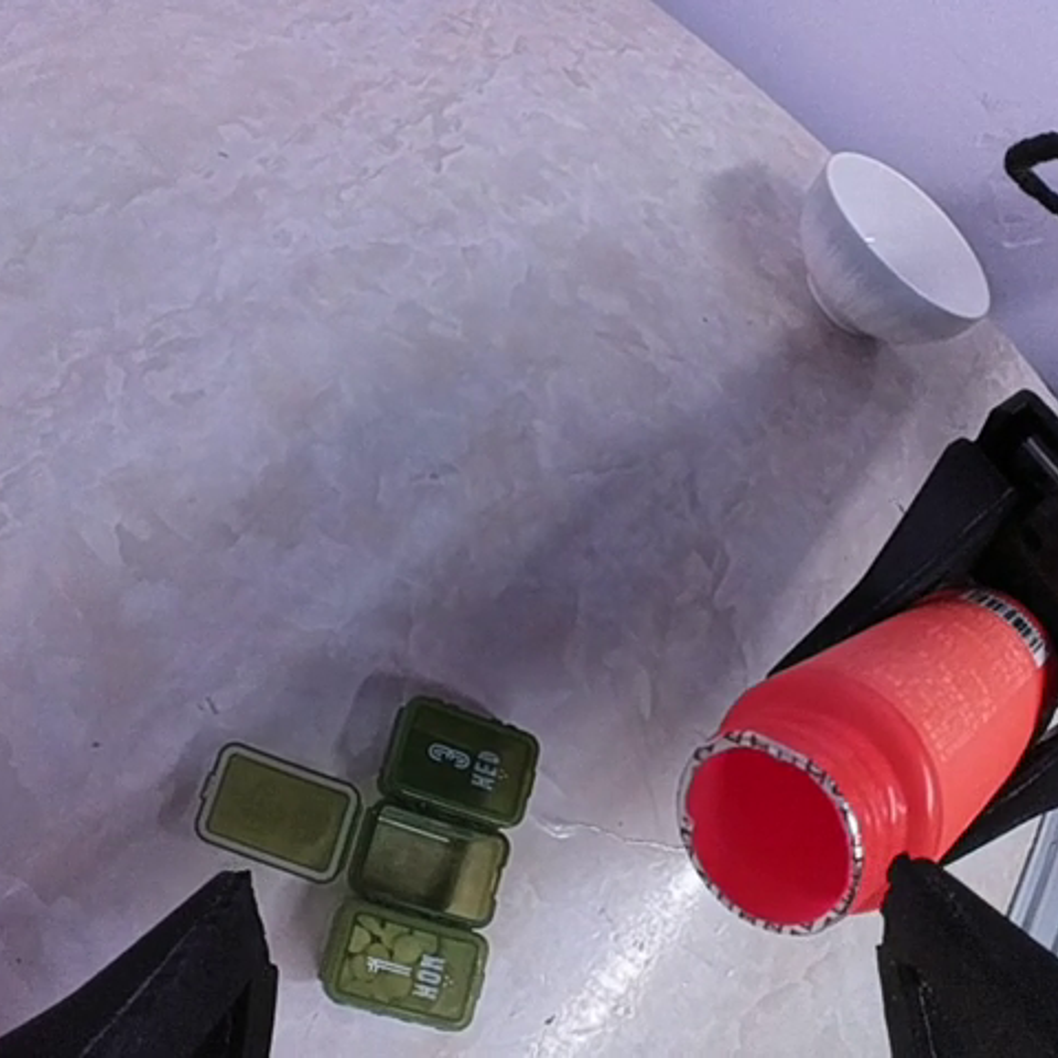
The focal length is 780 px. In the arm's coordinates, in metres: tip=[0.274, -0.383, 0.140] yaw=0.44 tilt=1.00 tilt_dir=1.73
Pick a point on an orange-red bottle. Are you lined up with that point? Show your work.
Orange-red bottle: pixel (858, 759)
Spot straight below the gripper: (405, 909)
Error right in the image ≈ 0.052 m
Error up in the image ≈ 0.023 m
Image right, in the arm's axes = (cos(yaw), sin(yaw)) = (cos(0.44), sin(0.44)) = (0.905, 0.426)
Image up, in the arm's axes = (-sin(yaw), cos(yaw)) = (-0.426, 0.905)
Move = error right * image right + error up * image up = 0.052 * (0.905, 0.426) + 0.023 * (-0.426, 0.905) = (0.037, 0.043) m
Target = tip + move = (0.274, -0.383) + (0.037, 0.043) = (0.311, -0.340) m
Length of the move = sqrt(0.037^2 + 0.043^2) = 0.057 m
Lined up (within 0.02 m)? 0.057 >= 0.02, so no
